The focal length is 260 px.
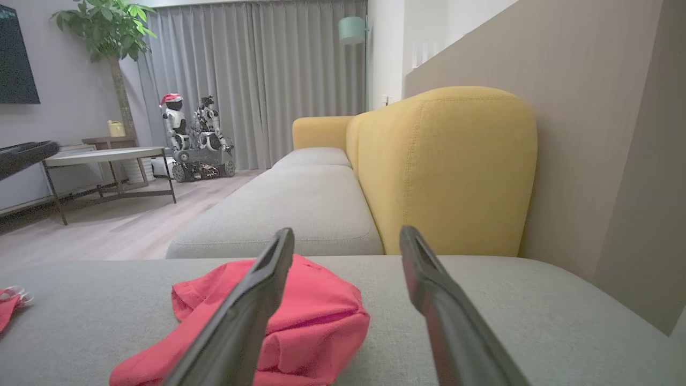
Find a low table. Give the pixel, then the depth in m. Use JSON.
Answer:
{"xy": [101, 158], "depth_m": 1.777}

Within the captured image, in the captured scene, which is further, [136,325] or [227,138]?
[227,138]

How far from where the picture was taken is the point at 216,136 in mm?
3173

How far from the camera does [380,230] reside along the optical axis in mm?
746

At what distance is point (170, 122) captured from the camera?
3.19 meters

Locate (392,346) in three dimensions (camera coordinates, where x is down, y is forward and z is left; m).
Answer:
(0.137, 0.273, -0.051)

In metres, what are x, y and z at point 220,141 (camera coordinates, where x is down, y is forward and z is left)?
(-0.890, 3.199, 1.498)

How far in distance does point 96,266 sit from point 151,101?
153.24 inches

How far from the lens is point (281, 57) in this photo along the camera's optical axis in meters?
3.35

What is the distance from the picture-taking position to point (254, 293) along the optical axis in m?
0.08

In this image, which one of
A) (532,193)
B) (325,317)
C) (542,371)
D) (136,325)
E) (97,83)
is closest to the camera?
(325,317)

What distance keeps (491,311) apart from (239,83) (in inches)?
153.68

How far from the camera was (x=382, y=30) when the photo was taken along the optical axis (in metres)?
2.28

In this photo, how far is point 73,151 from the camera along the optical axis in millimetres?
2068

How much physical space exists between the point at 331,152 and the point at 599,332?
2.20 m

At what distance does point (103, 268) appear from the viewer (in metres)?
0.46

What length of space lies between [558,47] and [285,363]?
723 mm

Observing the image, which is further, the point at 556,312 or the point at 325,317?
the point at 556,312
